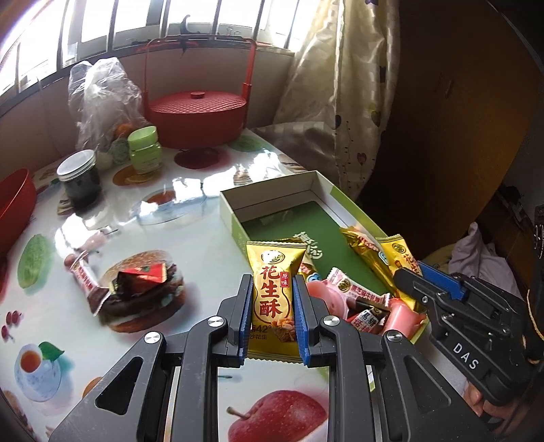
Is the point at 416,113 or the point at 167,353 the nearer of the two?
the point at 167,353

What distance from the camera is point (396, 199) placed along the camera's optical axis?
0.833 meters

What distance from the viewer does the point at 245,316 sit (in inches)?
3.20

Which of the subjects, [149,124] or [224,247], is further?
[149,124]

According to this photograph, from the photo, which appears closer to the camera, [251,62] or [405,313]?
[405,313]

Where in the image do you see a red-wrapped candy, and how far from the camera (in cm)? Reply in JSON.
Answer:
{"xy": [143, 275], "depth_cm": 15.9}

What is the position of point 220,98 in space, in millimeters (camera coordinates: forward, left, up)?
(377, 107, 279)

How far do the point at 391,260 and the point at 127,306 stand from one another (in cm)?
24.3

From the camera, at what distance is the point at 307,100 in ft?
2.005

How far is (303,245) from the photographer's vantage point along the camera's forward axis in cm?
13.4

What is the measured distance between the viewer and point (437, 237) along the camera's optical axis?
2.378 feet

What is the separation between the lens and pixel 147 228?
0.218 meters

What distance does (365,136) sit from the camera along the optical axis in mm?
566

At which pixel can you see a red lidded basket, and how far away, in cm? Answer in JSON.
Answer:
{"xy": [197, 119], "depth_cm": 31.7}

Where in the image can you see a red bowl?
(14,204)

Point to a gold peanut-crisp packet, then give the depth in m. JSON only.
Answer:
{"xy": [274, 292], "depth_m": 0.105}

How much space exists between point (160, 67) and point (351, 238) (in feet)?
1.817

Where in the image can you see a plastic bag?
(102, 98)

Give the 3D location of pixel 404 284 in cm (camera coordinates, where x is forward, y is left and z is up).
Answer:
(13.8, -10.7, -4.4)

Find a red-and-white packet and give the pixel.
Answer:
[85, 277]

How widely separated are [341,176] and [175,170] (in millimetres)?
480

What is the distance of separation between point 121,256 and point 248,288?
0.174 meters

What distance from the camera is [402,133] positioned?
65.7 centimetres
